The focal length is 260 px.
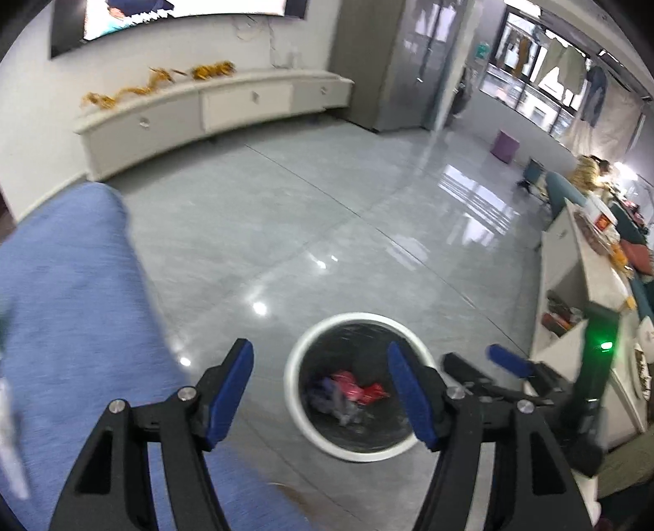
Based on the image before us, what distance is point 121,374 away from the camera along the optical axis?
0.415 feet

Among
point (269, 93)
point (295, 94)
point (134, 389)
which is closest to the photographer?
point (134, 389)

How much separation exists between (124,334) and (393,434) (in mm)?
409

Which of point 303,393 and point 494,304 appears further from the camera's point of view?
point 494,304

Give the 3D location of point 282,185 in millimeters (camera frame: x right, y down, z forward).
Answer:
(-201, -362, 1112)

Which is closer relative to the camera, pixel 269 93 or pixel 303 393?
pixel 303 393

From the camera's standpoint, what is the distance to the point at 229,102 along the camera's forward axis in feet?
3.618

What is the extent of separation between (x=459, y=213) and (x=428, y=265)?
0.561m

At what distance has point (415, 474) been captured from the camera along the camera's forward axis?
460mm

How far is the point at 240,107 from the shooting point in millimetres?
1175

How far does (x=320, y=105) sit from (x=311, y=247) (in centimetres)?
129.0

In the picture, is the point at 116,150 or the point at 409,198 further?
the point at 409,198

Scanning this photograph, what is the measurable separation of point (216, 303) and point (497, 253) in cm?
129.8

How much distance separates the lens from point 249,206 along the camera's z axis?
38.52 inches

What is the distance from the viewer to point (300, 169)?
1231 millimetres

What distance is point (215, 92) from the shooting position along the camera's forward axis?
0.997m

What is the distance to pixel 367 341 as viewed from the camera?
476 millimetres

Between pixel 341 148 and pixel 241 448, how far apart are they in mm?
1581

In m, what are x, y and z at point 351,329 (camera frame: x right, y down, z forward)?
(0.044, 0.114, 0.448)

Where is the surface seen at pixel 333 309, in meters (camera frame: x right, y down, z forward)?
(0.020, 0.129, 0.744)

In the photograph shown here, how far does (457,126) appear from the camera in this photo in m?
3.105

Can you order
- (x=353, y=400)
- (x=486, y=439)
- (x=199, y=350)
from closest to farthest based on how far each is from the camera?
(x=486, y=439), (x=353, y=400), (x=199, y=350)

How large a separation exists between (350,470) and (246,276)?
617 mm
